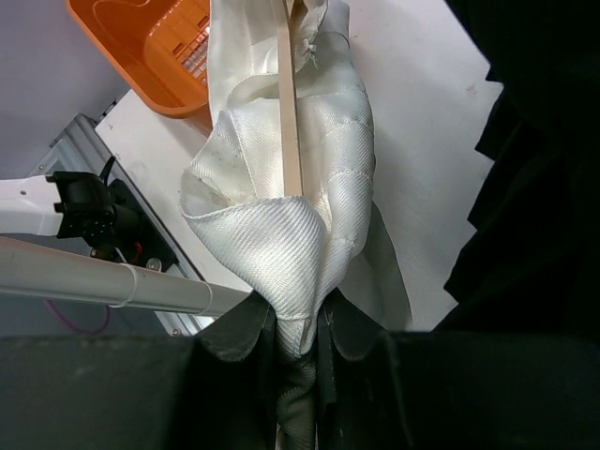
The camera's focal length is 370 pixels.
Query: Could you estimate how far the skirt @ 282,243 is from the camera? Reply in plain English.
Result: The distance between the lens and the skirt @ 282,243 is 10.0cm.
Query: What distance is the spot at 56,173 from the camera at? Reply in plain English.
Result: The camera is separated from the spot at 56,173 by 47.4cm.
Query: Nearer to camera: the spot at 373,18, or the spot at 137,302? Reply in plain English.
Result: In the comparison between the spot at 373,18 and the spot at 137,302, the closer to the camera is the spot at 137,302.
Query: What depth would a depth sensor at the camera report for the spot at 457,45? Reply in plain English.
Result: As far as I can tell, the spot at 457,45 is 49.6cm from the camera.
